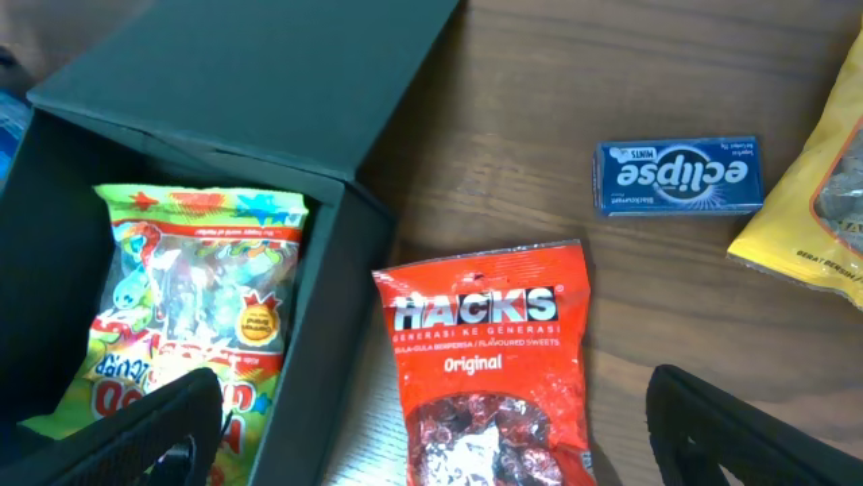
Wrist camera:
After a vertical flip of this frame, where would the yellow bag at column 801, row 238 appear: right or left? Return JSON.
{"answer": "right"}

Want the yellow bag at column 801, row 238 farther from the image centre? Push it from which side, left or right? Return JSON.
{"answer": "left"}

